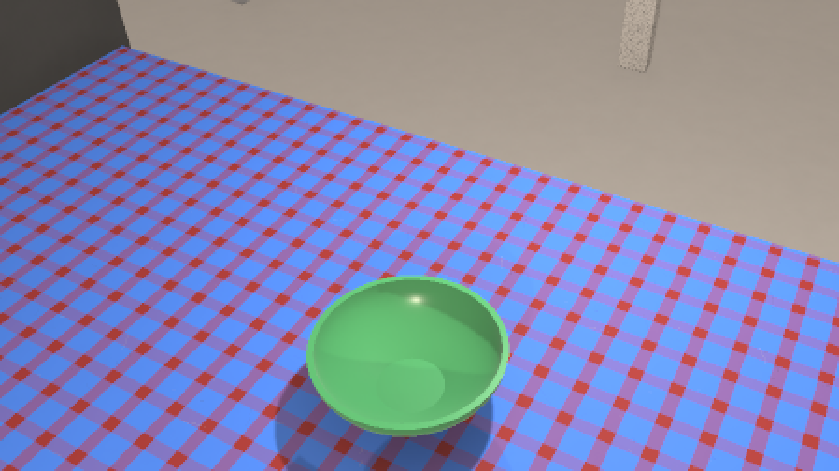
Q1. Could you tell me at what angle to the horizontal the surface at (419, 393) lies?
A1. about 0°

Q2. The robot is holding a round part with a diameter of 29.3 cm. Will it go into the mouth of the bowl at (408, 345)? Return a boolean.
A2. false

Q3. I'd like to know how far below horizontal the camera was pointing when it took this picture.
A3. about 41°

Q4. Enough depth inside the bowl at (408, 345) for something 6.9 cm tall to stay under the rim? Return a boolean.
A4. false

